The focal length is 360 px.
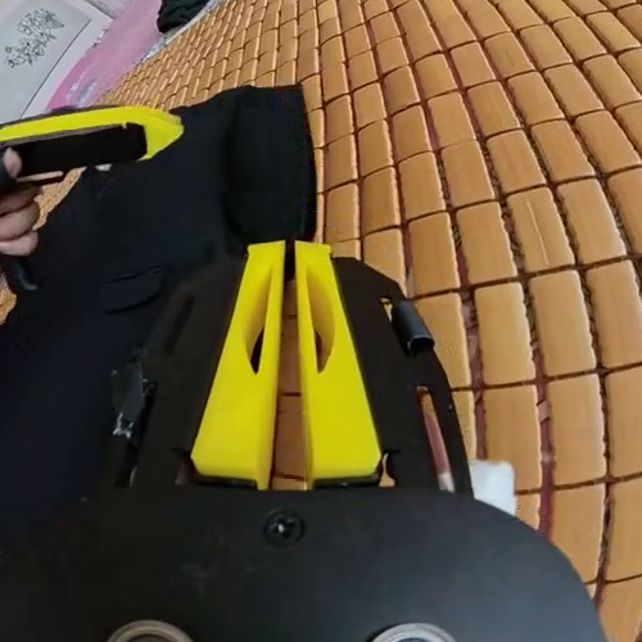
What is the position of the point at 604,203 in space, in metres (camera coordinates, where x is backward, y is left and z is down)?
(-0.126, -0.127, -0.044)

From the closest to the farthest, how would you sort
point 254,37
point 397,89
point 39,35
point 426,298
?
point 426,298 → point 397,89 → point 254,37 → point 39,35

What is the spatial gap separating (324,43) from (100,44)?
58.93 inches

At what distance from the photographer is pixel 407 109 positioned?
19.2cm

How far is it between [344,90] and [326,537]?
267 mm

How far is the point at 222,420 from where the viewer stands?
0.07 metres

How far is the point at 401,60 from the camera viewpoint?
0.670ft

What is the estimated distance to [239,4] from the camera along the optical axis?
1.265 feet

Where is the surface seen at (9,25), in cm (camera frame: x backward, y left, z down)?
(-78.1, 132.7, -118.6)

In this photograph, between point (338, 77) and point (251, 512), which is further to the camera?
point (338, 77)

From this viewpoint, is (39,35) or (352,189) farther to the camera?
(39,35)

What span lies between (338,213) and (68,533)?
0.19 meters

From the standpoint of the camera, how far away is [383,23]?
0.22 m

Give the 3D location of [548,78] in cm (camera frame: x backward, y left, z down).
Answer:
(-14.8, -13.3, -12.5)

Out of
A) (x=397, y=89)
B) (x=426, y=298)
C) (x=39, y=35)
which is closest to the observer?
(x=426, y=298)

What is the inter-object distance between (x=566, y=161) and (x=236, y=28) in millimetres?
440

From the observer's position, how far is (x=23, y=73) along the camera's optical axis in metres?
0.89

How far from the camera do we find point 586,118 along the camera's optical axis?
0.442 ft

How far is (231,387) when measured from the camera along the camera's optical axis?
74 mm

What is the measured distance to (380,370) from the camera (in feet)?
0.26

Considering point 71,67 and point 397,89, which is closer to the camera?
point 397,89

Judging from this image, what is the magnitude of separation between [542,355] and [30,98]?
171.3 cm

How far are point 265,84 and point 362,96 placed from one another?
4.81 inches
